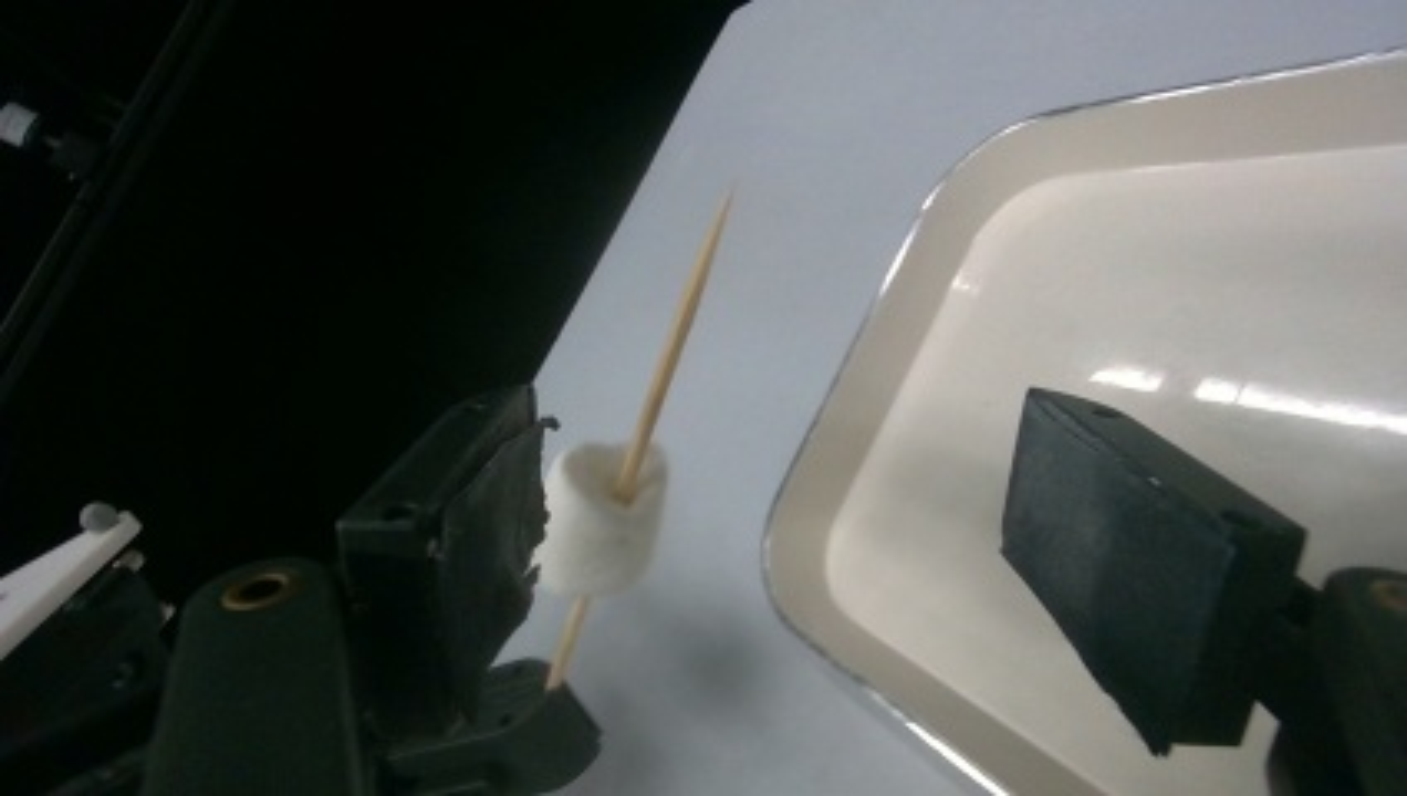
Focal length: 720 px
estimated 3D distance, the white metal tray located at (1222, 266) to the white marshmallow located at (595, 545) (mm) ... 143
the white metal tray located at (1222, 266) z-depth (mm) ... 153
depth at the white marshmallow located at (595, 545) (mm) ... 127
